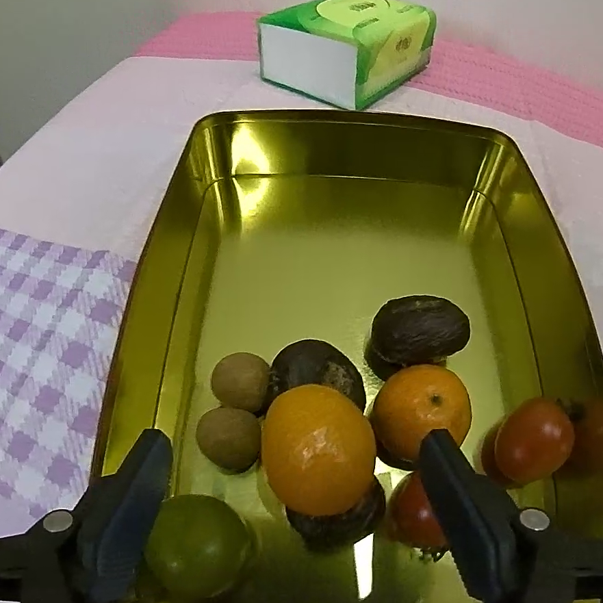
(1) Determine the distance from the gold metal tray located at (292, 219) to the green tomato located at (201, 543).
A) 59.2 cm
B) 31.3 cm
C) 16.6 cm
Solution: C)
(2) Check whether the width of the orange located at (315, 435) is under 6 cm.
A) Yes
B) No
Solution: A)
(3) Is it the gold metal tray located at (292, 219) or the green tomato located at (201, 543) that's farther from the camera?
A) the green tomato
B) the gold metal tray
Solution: B)
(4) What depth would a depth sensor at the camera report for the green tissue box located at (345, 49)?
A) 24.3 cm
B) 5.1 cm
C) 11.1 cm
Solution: A)
